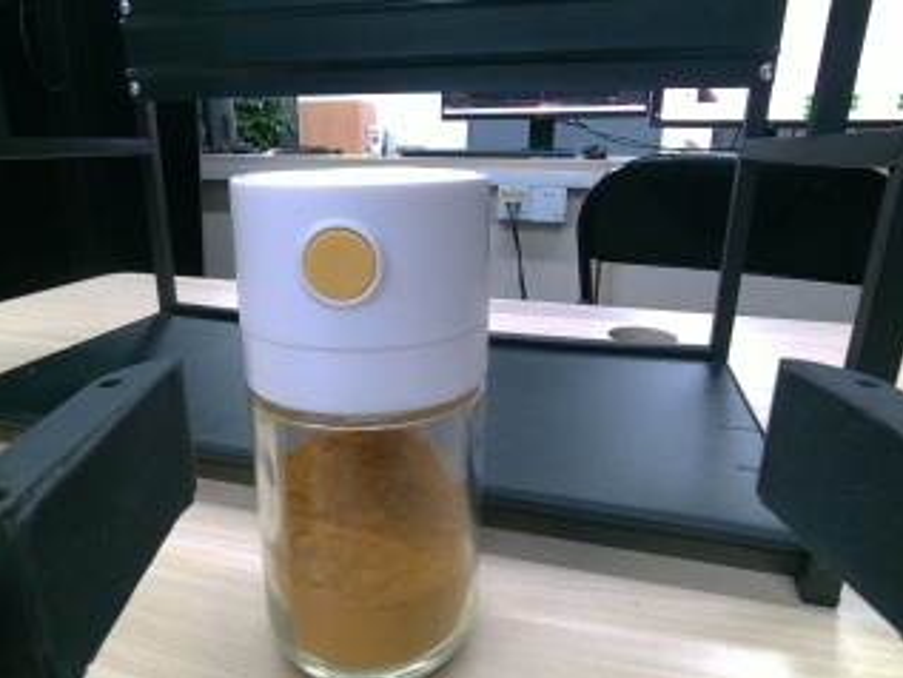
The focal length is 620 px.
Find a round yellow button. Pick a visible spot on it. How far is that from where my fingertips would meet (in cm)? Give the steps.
Where the fingertips would meet: pixel (467, 377), depth ≈ 11.2 cm
Round yellow button: pixel (340, 254), depth ≈ 13.4 cm
Ahead = object depth - fingertip depth = 13.4 - 11.2 = 2.2 cm
Right of the fingertips ≈ -2.6 cm
Down from the fingertips ≈ -2.5 cm
Straight-line distance = sqrt(ahead^2 + right^2 + down^2) = sqrt(2.2^2 + (-2.6)^2 + (-2.5)^2) = 4.2 cm
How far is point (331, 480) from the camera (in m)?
0.156
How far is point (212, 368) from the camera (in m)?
0.409
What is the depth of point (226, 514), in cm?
28.0
